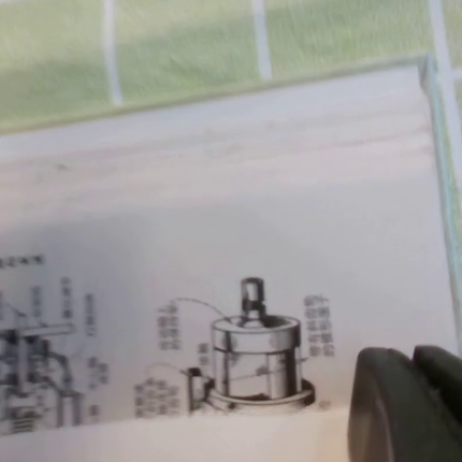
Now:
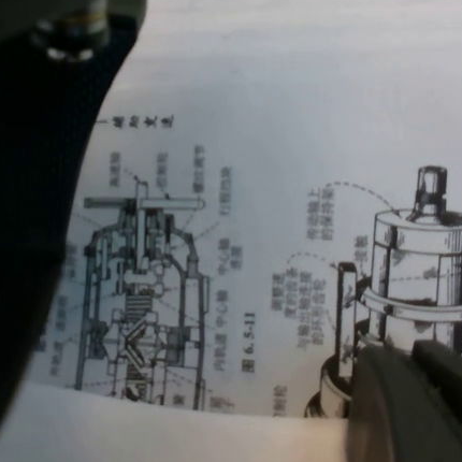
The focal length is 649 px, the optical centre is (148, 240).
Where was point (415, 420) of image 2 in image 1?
on the gripper
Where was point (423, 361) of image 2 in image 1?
on the gripper
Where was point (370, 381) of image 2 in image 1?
on the gripper
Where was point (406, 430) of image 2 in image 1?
on the gripper
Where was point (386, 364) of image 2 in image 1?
on the gripper
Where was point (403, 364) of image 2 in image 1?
on the gripper
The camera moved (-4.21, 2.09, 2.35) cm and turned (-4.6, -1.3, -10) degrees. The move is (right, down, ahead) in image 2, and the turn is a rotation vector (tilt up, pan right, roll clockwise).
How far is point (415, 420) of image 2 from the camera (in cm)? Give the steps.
Same point in image 1: it moves with the camera, so can't triangulate
Depth by eye ~ 8.1 cm
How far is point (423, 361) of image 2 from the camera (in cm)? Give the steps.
Same point in image 1: it moves with the camera, so can't triangulate
Depth by eye ~ 10.4 cm
